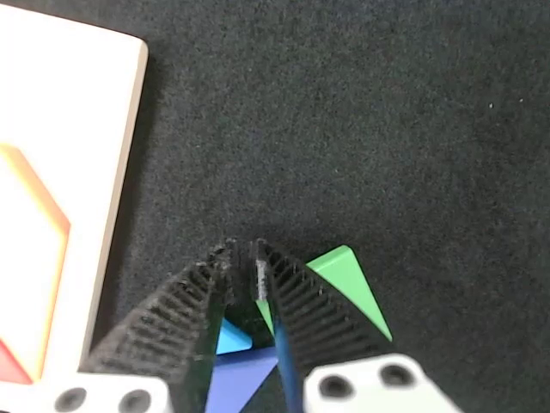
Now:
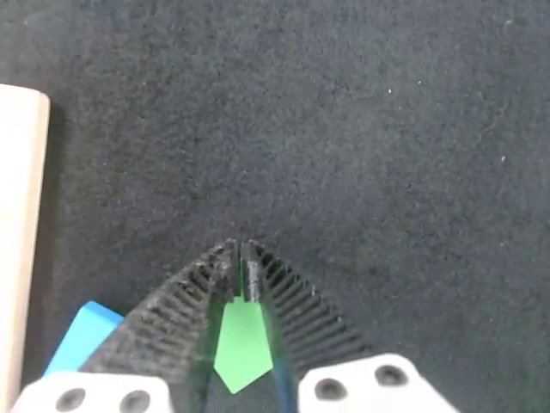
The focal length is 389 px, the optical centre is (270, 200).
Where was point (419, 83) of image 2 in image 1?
[521, 101]
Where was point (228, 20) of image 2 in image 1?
[340, 13]
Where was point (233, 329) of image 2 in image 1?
hidden
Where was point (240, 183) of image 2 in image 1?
[329, 181]
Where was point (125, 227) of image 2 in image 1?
[211, 212]
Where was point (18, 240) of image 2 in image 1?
[108, 213]
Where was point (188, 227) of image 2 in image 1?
[272, 219]
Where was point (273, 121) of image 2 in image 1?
[370, 123]
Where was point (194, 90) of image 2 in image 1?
[296, 82]
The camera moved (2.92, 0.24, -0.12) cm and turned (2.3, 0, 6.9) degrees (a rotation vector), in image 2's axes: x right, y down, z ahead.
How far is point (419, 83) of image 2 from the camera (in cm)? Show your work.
In image 1: (521, 101)
Lens distortion: small
Corrected for the turn = (521, 101) rotated by (-2.3, 0, -6.9) degrees = (506, 88)
Disparity in x = 506 - 419 = 87 px
Pixels from centre = 506 - 270 = 236 px
Depth = (focal length · move right - pixels from centre · move ahead) / disparity = (389 · 2.92 - 236 · (-0.12)) / 87 = (1135.88 - (-28.32)) / 87 = 1164.2 / 87 = 13.4 cm
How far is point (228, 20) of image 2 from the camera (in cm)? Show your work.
In image 1: (340, 13)
Lens distortion: small
Corrected for the turn = (340, 13) rotated by (-2.3, 0, -6.9) degrees = (317, 25)
Disparity in x = 317 - 228 = 89 px
Pixels from centre = 317 - 270 = 47 px
Depth = (focal length · move right - pixels from centre · move ahead) / disparity = (389 · 2.92 - 47 · (-0.12)) / 89 = (1135.88 - (-5.64)) / 89 = 1141.52 / 89 = 12.8 cm
